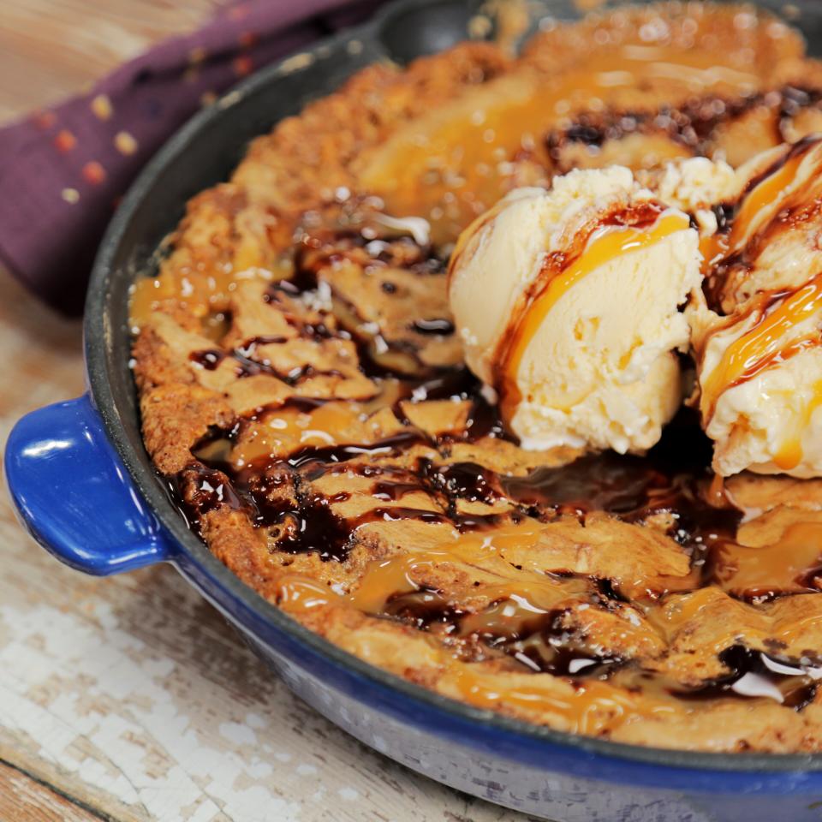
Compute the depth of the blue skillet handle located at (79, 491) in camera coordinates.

~34.7 centimeters

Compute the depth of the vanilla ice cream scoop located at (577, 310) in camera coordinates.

~37.2 centimeters

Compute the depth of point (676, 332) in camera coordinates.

~37.4 centimeters

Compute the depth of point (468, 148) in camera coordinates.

~47.4 centimeters

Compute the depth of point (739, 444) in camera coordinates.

~36.3 centimeters

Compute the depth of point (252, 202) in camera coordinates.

~44.2 centimeters

